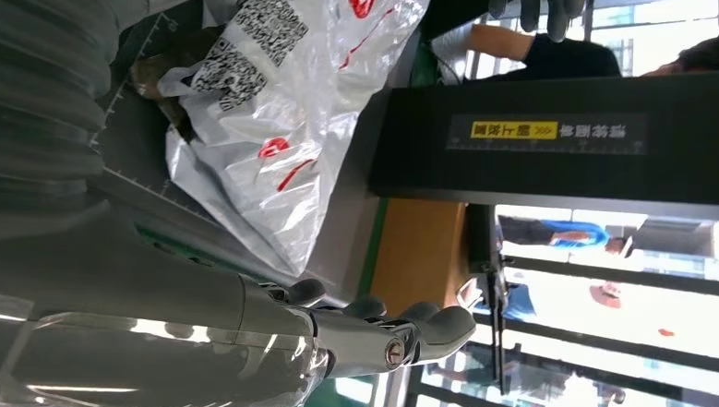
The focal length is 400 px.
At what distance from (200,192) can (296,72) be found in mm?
91

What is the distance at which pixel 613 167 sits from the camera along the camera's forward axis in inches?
14.19

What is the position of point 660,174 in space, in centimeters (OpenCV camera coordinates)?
(26.9, -2.6, 34.5)

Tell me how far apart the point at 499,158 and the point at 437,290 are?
0.643 ft

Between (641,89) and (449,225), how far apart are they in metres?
0.257

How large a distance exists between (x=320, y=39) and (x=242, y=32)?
0.165ft

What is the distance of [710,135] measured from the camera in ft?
1.109

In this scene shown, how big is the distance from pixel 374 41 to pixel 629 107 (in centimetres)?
25.6

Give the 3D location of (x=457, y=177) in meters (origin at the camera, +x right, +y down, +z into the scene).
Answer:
(0.103, -0.027, 0.413)

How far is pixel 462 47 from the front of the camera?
0.834 m

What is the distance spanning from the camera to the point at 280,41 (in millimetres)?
204

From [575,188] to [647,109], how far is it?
0.328 ft

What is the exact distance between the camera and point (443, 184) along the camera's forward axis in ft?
1.368

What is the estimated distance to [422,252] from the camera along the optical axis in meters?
0.530

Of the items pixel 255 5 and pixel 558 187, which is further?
pixel 558 187

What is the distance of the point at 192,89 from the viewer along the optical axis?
198 mm

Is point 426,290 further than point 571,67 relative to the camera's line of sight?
No

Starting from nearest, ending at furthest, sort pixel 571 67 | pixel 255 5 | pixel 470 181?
pixel 255 5, pixel 470 181, pixel 571 67

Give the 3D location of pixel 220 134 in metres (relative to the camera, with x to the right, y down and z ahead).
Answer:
(-0.071, -0.035, 0.205)

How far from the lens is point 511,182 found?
39.1 cm

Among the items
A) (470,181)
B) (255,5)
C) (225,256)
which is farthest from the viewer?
(470,181)

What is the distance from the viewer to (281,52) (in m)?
0.205

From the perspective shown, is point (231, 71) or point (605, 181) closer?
point (231, 71)
